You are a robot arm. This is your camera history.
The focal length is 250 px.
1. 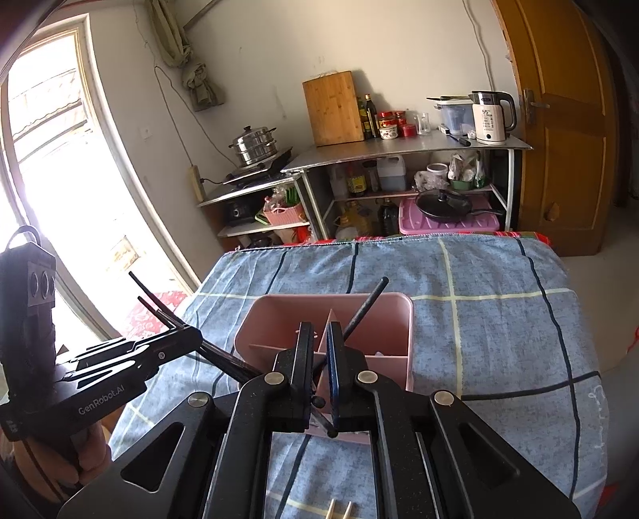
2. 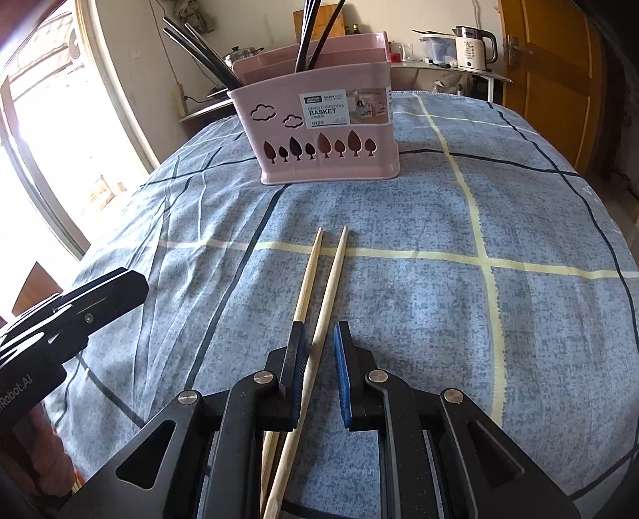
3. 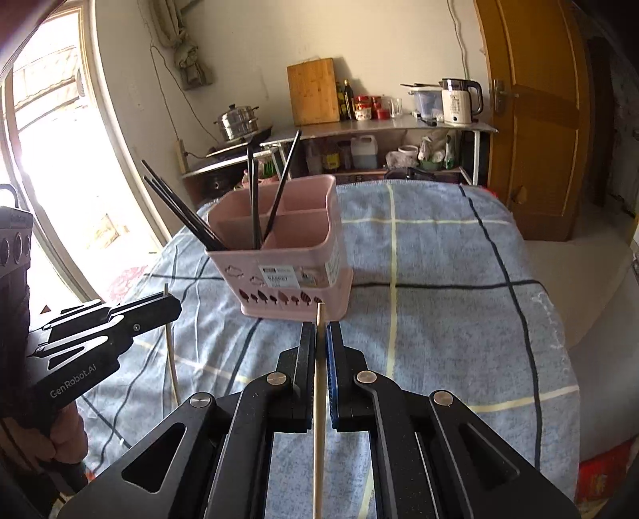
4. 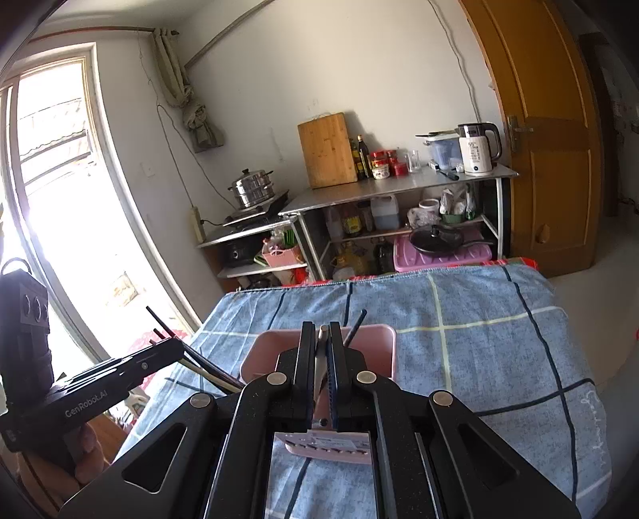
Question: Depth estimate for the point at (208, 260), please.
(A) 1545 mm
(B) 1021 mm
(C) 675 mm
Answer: A

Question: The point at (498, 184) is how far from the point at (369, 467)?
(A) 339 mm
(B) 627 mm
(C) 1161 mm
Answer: C

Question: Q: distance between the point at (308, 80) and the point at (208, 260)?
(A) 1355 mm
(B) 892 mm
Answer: A

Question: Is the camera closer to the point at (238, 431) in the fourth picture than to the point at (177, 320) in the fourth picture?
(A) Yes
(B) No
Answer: A

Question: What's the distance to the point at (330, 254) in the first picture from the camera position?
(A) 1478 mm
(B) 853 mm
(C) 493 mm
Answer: C

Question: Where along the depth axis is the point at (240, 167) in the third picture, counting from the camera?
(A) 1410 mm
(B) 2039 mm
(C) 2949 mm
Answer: A

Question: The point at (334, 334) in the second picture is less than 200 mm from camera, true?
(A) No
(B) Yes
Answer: B

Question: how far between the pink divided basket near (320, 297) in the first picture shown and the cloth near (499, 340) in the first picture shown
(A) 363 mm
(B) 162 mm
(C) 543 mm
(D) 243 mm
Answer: D

